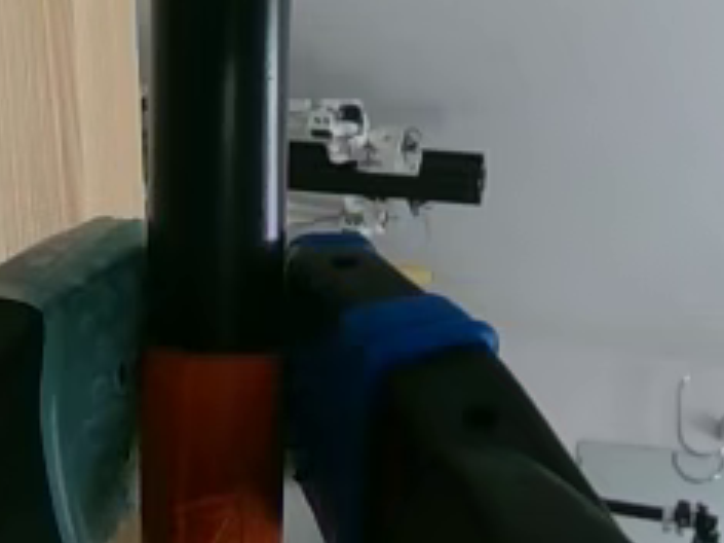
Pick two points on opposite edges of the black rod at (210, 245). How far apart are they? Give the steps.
Physical span ≈ 1.3 cm
Edges: (148, 245), (281, 247)
Span in pixels = √((281 − 148)² + (247 − 245)²) = 133 px
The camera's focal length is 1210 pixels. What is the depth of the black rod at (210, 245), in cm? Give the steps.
Distance from the camera = focal length × physical span ÷ span in pixels = 1210 × 1.3 ÷ 133 = 11.8 cm
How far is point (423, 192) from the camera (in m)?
1.855
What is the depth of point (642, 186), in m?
2.015
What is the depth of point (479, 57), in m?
1.838
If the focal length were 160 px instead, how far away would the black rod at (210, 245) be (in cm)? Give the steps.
Distance from the camera = focal length × physical span ÷ span in pixels = 160 × 1.3 ÷ 133 = 1.6 cm
